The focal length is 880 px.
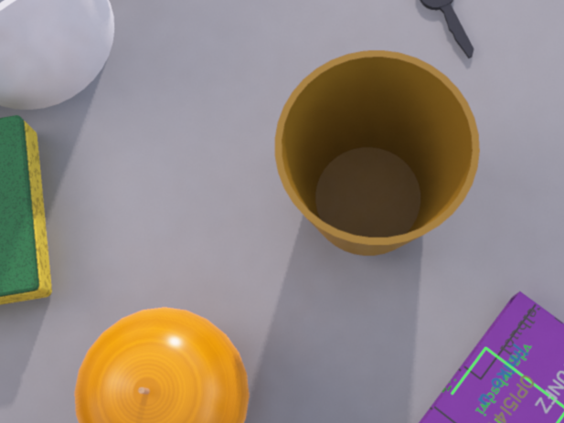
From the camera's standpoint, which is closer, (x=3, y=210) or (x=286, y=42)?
(x=3, y=210)

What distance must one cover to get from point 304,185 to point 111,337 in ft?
0.376

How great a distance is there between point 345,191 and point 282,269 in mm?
51

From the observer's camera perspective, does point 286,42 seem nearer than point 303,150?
No

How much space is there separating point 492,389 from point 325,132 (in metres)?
0.144

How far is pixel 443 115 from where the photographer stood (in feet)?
1.276

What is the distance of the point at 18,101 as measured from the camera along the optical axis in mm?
466

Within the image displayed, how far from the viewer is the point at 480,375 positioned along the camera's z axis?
41.2 centimetres

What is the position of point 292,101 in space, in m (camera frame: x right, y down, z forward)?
(0.004, -0.046, 0.374)

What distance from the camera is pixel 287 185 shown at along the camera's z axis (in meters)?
0.365

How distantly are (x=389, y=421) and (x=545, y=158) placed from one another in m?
0.156

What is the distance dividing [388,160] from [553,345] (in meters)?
0.122

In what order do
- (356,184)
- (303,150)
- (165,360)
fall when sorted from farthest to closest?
(356,184)
(303,150)
(165,360)

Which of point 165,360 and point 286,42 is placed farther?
point 286,42

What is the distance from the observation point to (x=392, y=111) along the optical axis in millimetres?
418

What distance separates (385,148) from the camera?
0.455 meters

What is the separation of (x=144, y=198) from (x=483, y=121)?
0.181 metres

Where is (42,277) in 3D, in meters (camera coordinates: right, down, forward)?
(-0.119, 0.033, 0.439)

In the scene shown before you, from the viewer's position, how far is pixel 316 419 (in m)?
0.431

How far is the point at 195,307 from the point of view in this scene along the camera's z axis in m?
0.447

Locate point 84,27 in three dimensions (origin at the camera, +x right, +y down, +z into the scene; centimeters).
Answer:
(-9.8, -9.2, 44.0)

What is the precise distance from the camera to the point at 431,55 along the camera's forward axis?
47.2 cm

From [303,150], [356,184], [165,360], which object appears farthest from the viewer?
[356,184]
